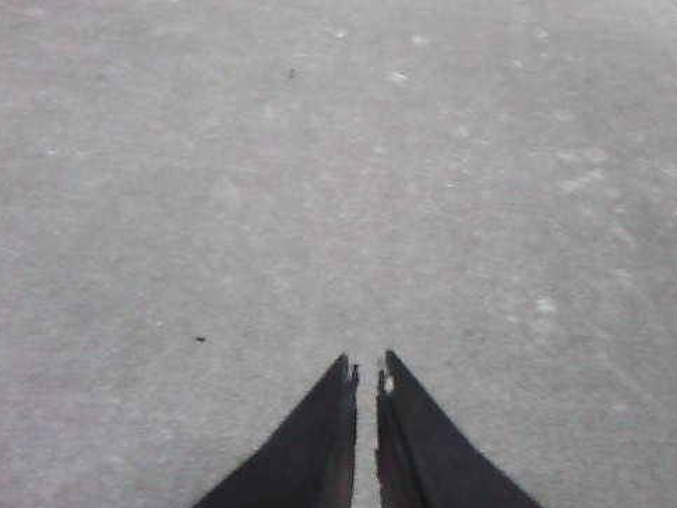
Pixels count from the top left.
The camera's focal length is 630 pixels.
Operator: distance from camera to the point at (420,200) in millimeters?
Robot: 349 mm
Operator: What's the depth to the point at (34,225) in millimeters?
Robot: 311 mm
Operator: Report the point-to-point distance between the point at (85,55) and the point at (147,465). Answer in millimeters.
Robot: 332 mm
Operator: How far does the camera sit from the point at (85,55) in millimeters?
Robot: 451 mm
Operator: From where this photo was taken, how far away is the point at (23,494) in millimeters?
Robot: 212 mm
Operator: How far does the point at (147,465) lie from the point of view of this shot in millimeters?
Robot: 222 mm
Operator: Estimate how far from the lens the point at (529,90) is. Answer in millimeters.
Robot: 464 mm
